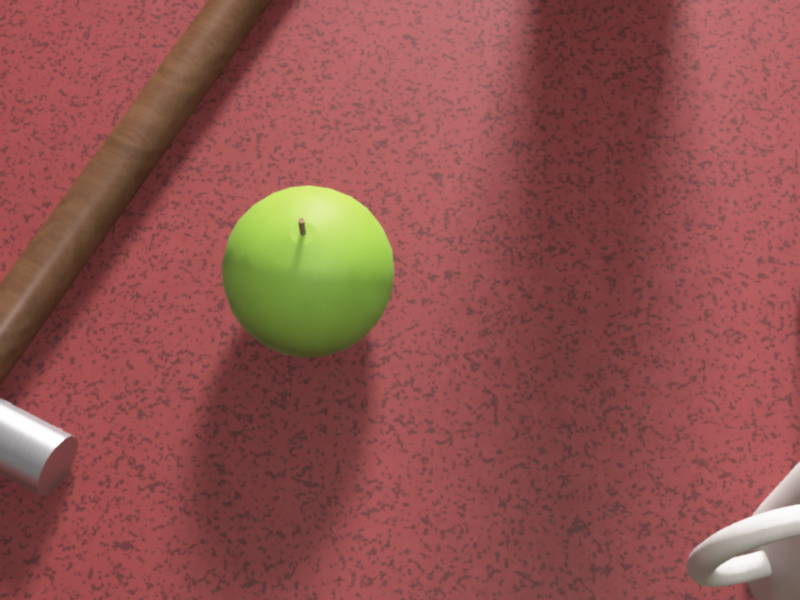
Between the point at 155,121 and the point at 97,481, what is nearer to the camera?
the point at 97,481

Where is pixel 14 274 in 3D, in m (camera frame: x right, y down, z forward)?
(-0.164, -0.011, 0.522)

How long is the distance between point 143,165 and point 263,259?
0.10 m

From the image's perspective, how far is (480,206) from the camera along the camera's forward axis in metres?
0.56

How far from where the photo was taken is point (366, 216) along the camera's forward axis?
500 mm

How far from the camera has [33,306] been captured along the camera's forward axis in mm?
519

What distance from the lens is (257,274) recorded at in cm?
48.3

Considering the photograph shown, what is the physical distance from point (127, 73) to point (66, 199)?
90 millimetres

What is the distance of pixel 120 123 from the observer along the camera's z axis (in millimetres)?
557

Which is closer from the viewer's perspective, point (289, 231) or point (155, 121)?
point (289, 231)

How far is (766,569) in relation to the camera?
460 millimetres

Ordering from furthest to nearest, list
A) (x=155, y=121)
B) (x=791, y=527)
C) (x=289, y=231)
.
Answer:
(x=155, y=121) > (x=289, y=231) > (x=791, y=527)

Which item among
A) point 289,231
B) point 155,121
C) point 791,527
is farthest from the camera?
point 155,121

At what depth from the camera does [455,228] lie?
560mm

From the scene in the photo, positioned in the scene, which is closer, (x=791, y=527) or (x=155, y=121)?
(x=791, y=527)

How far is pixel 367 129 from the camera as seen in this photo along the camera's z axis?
0.58 meters

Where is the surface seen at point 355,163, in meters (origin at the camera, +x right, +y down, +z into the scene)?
(-0.021, -0.064, 0.575)

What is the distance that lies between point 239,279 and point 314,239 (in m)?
0.04

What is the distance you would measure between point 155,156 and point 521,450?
0.695 feet

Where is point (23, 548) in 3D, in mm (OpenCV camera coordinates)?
(-152, 100, 495)

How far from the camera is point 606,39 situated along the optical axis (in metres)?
0.61

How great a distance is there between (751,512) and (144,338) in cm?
26.7

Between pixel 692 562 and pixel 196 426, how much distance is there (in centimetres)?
21.1
